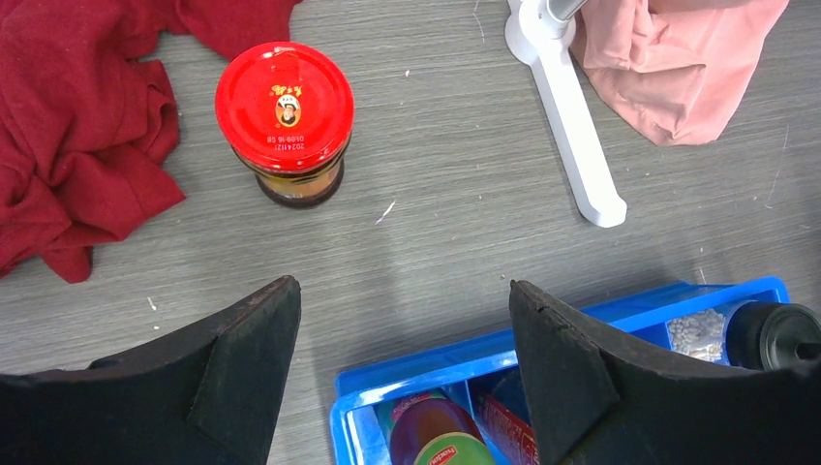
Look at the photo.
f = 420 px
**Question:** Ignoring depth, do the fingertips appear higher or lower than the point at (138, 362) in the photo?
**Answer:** higher

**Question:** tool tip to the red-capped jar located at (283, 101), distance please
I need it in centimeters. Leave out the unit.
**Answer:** 11.4

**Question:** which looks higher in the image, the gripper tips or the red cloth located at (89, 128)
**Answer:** the red cloth located at (89, 128)

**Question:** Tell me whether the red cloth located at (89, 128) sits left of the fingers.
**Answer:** yes

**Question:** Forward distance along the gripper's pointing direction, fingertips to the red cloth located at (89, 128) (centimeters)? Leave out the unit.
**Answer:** 14.1

